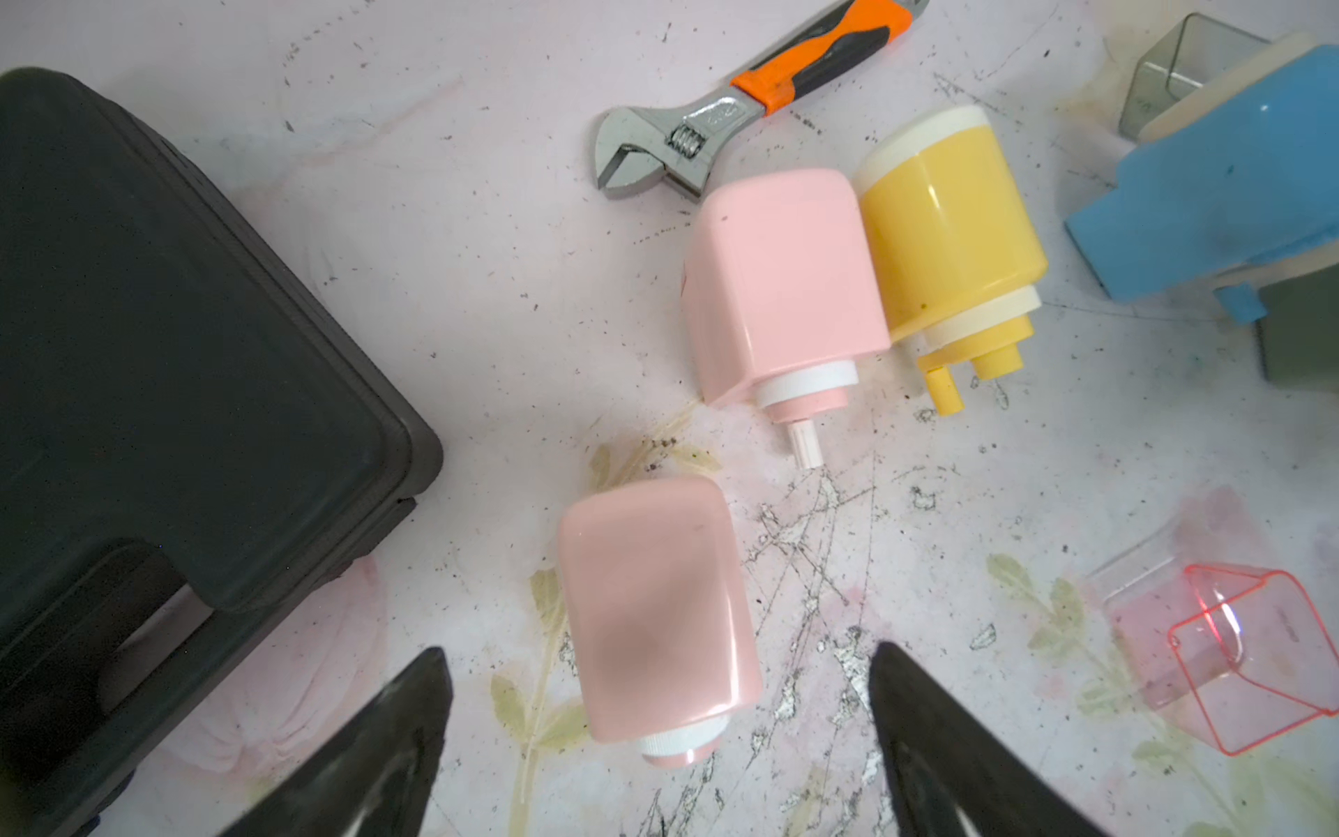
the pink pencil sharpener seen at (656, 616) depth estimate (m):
0.134
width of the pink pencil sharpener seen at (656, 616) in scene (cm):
5.2
